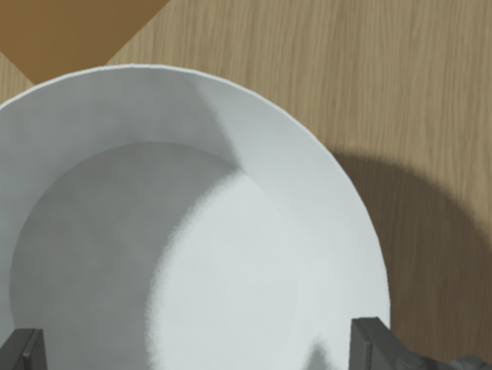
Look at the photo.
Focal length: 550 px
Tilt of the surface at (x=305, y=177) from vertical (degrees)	8
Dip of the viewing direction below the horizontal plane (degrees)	83
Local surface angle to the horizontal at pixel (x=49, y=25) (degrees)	15
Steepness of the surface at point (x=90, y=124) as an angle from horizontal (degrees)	80
